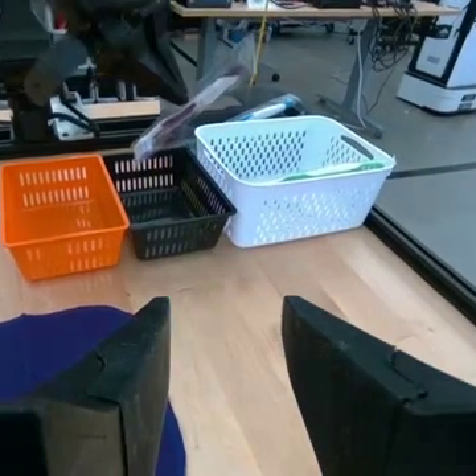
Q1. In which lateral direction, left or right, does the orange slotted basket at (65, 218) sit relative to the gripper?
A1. Left, as far as I can tell.

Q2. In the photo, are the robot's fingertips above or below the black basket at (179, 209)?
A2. In the photo, the robot's fingertips are below the black basket at (179, 209).

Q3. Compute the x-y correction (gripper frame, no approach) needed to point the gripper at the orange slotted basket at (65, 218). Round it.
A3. You'd move 6 inches to the left and 4 inches down.

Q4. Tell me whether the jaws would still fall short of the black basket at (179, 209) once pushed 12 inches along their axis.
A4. Yes.

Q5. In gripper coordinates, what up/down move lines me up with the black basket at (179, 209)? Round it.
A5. The gripper's vertical error to the black basket at (179, 209), expressed in its own frame, is 4 inches down.

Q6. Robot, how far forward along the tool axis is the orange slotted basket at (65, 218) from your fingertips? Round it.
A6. Approx. 15 inches.

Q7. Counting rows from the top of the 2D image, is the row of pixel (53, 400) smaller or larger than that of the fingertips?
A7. The row number is larger for pixel (53, 400).

